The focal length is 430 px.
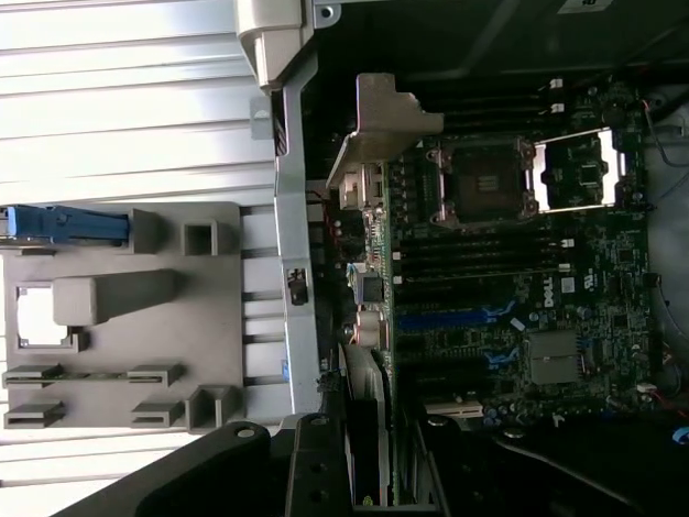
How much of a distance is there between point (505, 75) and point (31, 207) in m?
0.36

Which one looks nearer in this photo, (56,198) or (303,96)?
(303,96)

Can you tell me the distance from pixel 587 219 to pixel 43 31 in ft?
1.71

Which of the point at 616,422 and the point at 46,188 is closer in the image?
the point at 616,422

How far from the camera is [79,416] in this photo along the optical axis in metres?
0.40

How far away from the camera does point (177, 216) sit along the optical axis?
15.58 inches

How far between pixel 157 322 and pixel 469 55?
0.35 metres

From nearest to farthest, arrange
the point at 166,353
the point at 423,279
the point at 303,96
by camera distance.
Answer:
1. the point at 303,96
2. the point at 423,279
3. the point at 166,353

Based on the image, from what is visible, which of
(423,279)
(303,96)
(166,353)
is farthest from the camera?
(166,353)

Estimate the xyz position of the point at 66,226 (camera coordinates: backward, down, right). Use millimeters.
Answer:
(-277, -21, -179)

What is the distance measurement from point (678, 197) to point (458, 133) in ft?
0.71

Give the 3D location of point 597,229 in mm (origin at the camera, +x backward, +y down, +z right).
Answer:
(-383, -26, 225)

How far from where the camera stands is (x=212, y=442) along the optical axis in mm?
95

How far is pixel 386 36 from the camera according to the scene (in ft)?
0.94

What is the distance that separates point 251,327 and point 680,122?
44.3 centimetres

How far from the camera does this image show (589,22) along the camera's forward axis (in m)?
0.29

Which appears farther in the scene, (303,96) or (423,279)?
(423,279)

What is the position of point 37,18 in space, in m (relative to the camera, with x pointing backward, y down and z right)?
(-0.397, -0.220, -0.281)

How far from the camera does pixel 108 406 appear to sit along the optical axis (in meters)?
0.40

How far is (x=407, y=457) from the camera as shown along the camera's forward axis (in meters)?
0.11

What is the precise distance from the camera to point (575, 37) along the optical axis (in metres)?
0.32

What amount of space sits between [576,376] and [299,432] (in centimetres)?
35.7

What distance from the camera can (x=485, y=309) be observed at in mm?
379
